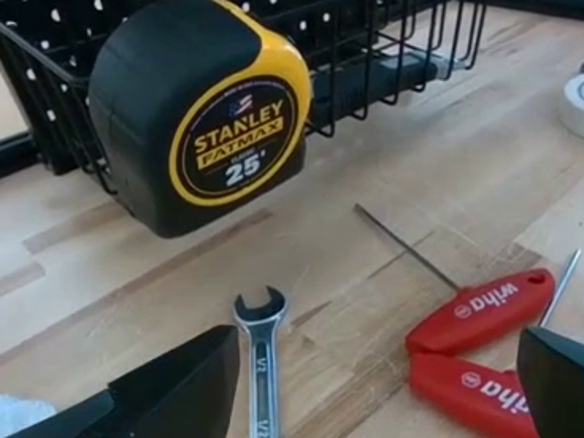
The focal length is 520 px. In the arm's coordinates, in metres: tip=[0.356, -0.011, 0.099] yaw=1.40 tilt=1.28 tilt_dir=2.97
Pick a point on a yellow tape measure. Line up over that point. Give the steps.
Yellow tape measure: at (199, 115)
Going straight down, the gripper lands: below the picture
Offset right in the picture ≈ -0.055 m
Offset up in the picture ≈ 0.097 m
Picture right, in the arm's axes = (cos(yaw), sin(yaw)) = (cos(1.40), sin(1.40)) = (0.170, 0.985)
Picture up, in the arm's axes = (-sin(yaw), cos(yaw)) = (-0.985, 0.170)
Move = offset right × picture right + offset up × picture up = -0.055 × (0.170, 0.985) + 0.097 × (-0.985, 0.170) = (-0.105, -0.038) m
Target = tip + move = (0.356, -0.011) + (-0.105, -0.038) = (0.251, -0.049) m
Length of the move = √((-0.105)² + (-0.038)²) = 0.112 m
Lined up before moving (within 0.02 m)? 0.112 ≥ 0.02, so no
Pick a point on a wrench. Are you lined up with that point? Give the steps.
Wrench: at (259, 408)
Going straight down, the gripper lands: below the picture
Offset right in the picture ≈ -0.041 m
Offset up in the picture ≈ 0.058 m
Picture right, in the arm's axes = (cos(yaw), sin(yaw)) = (cos(1.40), sin(1.40)) = (0.170, 0.985)
Picture up, in the arm's axes = (-sin(yaw), cos(yaw)) = (-0.985, 0.170)
Move = offset right × picture right + offset up × picture up = -0.041 × (0.170, 0.985) + 0.058 × (-0.985, 0.170) = (-0.064, -0.031) m
Target = tip + move = (0.356, -0.011) + (-0.064, -0.031) = (0.292, -0.042) m
Length of the move = √((-0.064)² + (-0.031)²) = 0.071 m
Lined up (within 0.02 m)? 0.071 ≥ 0.02, so no
